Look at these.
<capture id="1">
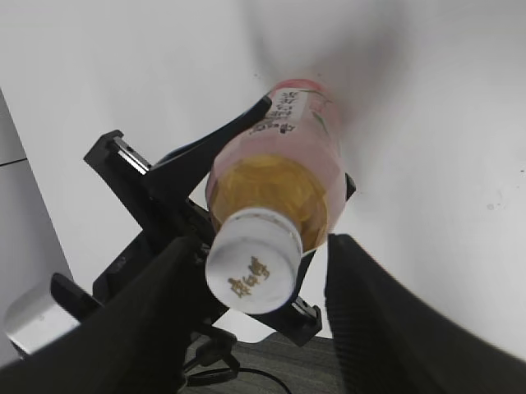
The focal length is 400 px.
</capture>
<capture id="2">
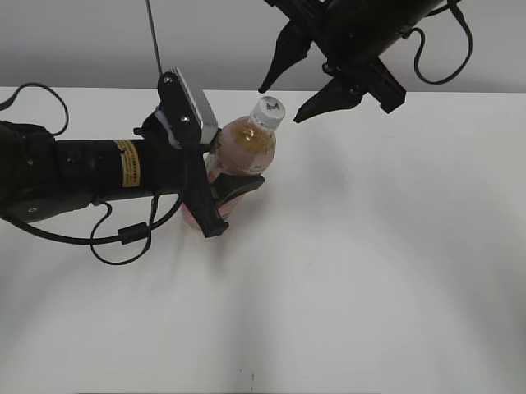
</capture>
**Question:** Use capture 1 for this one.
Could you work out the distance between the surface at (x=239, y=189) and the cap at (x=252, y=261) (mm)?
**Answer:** Approx. 37mm

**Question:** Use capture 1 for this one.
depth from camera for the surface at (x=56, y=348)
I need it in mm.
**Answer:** Approx. 67mm

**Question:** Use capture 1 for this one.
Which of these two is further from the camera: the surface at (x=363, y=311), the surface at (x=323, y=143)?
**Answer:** The surface at (x=323, y=143)

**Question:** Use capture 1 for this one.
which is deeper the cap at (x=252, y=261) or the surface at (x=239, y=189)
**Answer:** The surface at (x=239, y=189)

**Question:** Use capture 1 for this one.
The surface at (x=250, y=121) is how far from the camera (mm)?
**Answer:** Approx. 202mm

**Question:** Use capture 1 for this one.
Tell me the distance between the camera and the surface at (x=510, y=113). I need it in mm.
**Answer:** Approx. 258mm

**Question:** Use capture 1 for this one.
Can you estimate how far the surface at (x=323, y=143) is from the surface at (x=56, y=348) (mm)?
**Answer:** Approx. 139mm

